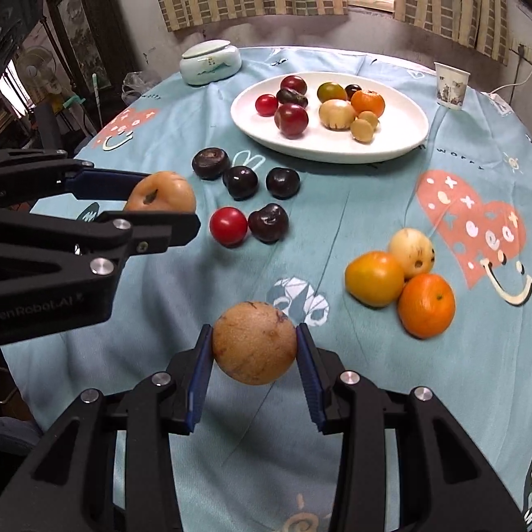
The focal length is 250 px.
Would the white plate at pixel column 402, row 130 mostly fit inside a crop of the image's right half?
yes

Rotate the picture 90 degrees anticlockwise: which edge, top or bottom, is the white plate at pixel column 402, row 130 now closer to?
top

